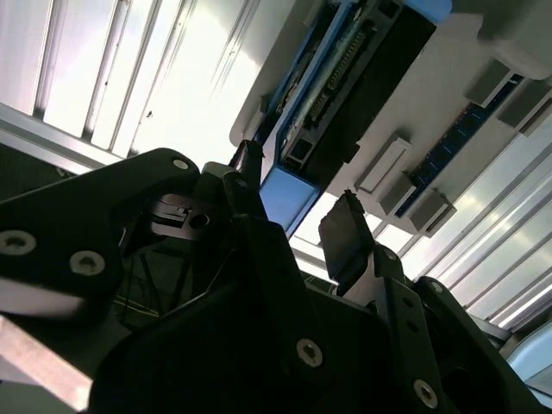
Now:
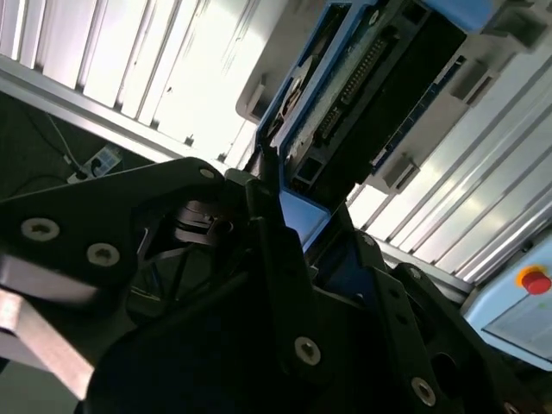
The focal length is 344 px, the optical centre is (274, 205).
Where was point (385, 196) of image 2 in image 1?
[413, 235]
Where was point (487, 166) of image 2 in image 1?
[533, 204]
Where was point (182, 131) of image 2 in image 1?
hidden
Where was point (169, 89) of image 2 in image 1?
[149, 113]
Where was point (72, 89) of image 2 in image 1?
[29, 115]
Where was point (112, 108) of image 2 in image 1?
[80, 138]
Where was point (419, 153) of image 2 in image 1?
[454, 188]
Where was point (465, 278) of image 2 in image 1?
[500, 324]
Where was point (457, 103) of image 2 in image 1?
[505, 129]
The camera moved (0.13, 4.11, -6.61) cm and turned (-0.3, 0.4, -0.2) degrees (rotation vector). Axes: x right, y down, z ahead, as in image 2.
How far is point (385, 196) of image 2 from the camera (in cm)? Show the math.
Same point in image 1: (413, 235)
Lens distortion: small
With the camera's turn undone = (413, 235) rotated by (0.3, -0.4, 0.2) degrees = (410, 234)
Shift in y = 234 − 196 = 38 px
Pixels from centre = 234 − 205 = 29 px
Depth = (focal length × move down − pixels from centre × move ahead) ÷ shift = (344 × 4.11 − 29 × (-6.61)) ÷ 38 = (1413.84 − (-191.69)) ÷ 38 = 1605.53 ÷ 38 = 42.3 cm
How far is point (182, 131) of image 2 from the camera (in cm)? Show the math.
Same point in image 1: hidden, so can't triangulate
Estimated depth ≈ 37.0 cm
